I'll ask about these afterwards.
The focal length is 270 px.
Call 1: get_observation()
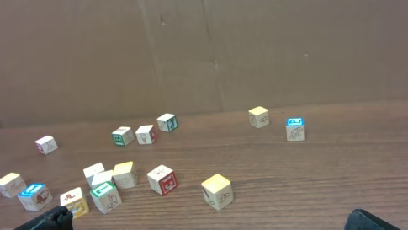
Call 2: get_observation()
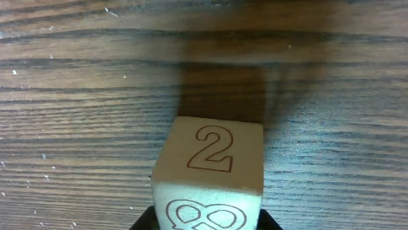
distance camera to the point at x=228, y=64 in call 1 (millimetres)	599
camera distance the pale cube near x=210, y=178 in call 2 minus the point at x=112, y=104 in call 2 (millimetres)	-27
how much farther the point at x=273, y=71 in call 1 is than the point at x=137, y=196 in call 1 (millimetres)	161
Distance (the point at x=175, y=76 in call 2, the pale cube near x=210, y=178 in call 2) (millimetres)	35
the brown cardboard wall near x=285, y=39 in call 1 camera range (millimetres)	544
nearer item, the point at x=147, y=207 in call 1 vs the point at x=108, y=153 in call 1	point at x=147, y=207 in call 1
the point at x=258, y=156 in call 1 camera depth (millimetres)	448
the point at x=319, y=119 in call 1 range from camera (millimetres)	518
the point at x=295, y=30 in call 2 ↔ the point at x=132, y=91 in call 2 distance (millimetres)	56
